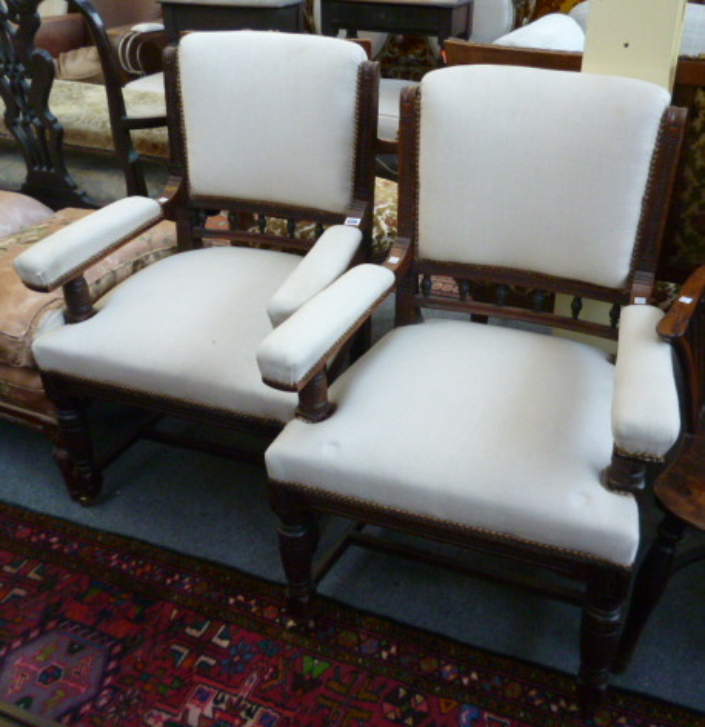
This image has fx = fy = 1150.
**Is the cream upholstered seat cushion at (473, 438) more distant from the camera than 3 meters? Write 1 for yes and 0 for no.**
0

**Work out how far the spot at (162, 607) is from the camera's viewpoint. I need it in metres. Number only.**
2.21

**What's the depth of the oak armchair at (479, 381) in this frame in metres? Number only.**
1.97

**Compute the depth of the spot at (253, 487) in camera coordinates. I need it in metres. Number only.**
2.51

**Depth estimate for the spot at (311, 467), please. I need it in metres. Number only.**
1.88

**What's the z-distance of the spot at (481, 251) from the camera in metres? Number only.**
2.11

**For the log: distance between the oak armchair at (479, 381) and the cream upholstered seat cushion at (473, 438) in metres? Number only.**
0.15

